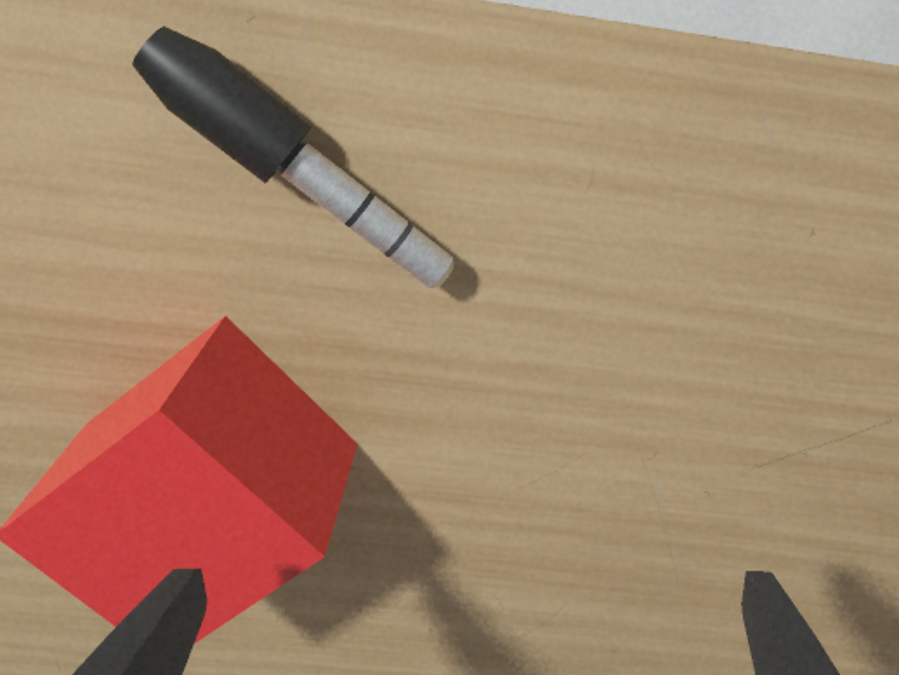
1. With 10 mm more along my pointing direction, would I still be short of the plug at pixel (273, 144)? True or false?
true
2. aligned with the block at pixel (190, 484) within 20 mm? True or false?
false
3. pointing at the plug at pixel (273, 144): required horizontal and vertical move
29 mm to the left, then 51 mm up
